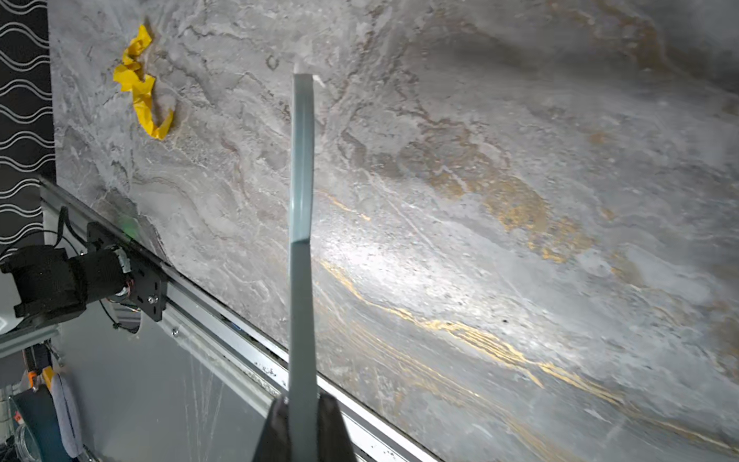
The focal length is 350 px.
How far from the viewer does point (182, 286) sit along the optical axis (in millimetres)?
412

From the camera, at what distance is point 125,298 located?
456 millimetres

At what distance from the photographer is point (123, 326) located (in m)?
0.488

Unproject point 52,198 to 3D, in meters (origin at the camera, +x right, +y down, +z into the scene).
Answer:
(-0.572, -0.054, 0.536)

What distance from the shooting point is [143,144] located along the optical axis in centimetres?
39.7

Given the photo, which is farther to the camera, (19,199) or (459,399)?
(19,199)

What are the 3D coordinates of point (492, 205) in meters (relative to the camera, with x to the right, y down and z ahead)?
(0.076, -0.016, 0.246)

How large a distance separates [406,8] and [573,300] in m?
0.203

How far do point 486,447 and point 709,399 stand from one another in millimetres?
125

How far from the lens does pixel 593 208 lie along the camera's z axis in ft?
0.741

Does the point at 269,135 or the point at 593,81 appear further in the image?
the point at 269,135

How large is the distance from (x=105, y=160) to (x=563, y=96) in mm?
535

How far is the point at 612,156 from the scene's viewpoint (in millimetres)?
217

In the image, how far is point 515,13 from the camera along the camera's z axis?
0.221 meters

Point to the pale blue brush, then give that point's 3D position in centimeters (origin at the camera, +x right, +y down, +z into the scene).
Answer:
[301,239], at (-2.5, 0.3, 12.2)

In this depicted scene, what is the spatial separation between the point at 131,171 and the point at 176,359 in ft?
0.804

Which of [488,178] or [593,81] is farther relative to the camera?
[488,178]

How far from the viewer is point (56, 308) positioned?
0.355m
